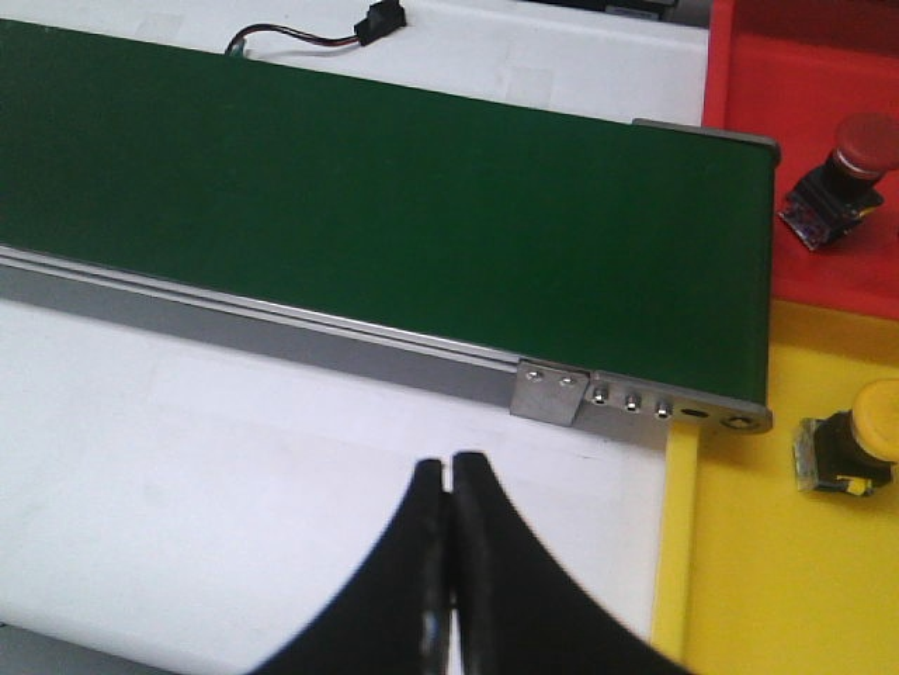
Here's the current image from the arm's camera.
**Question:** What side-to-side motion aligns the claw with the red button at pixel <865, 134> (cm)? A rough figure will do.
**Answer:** 22 centimeters right

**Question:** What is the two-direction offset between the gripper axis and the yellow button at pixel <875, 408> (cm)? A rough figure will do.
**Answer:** 18 centimeters right, then 7 centimeters down

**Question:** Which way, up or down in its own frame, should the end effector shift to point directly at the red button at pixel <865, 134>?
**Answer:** Up

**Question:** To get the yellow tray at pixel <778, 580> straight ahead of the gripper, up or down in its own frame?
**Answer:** Down

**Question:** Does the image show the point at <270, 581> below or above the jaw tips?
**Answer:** Below

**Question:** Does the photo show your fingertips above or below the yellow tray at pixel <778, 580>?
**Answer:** Above

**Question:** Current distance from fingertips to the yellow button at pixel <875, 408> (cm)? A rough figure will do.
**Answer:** 25 centimeters

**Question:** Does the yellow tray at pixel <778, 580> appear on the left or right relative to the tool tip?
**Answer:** Right

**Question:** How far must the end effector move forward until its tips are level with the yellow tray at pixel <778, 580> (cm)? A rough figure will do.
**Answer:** 17 centimeters

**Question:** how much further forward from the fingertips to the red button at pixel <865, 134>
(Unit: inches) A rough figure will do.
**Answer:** 11 inches

